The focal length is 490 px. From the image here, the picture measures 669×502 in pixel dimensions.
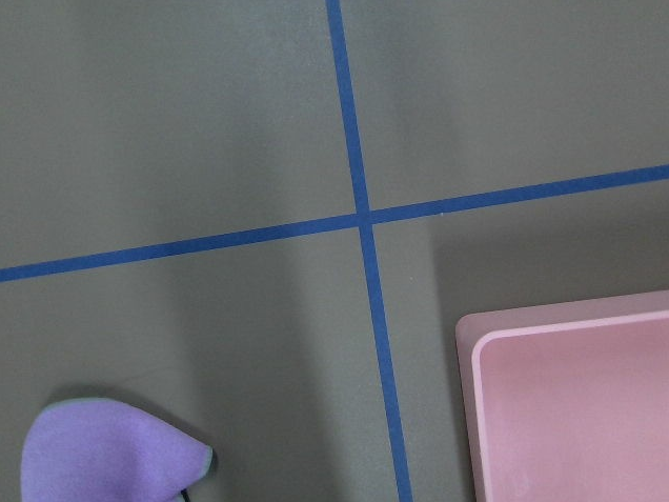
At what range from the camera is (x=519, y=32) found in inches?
13.76

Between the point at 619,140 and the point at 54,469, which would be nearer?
the point at 54,469

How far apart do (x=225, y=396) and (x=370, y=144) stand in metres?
0.220

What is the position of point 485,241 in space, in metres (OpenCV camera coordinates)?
(0.111, -0.007, 0.356)

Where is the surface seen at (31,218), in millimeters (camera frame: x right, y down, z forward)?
(-235, -25, 376)

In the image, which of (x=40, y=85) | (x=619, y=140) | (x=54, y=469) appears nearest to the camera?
(x=54, y=469)

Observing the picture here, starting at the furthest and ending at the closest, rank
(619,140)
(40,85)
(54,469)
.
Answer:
(40,85)
(619,140)
(54,469)

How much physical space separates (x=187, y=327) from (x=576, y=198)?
0.304 metres

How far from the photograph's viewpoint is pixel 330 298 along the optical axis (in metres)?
0.365

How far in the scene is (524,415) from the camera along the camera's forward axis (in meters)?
0.358

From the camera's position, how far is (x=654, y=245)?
34.9cm

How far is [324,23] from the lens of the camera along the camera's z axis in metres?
0.357

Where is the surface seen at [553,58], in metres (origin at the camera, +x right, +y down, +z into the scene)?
(0.158, -0.139, 0.349)

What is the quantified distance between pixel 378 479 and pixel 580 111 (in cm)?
30.9

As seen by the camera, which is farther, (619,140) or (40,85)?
(40,85)

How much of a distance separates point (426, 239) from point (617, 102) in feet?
0.549

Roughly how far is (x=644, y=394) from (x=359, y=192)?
0.833ft

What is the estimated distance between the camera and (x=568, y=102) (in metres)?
0.349

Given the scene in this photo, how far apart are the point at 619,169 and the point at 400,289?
179 millimetres

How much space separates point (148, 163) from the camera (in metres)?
0.369

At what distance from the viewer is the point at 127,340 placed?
1.231 feet

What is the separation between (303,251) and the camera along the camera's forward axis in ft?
1.196
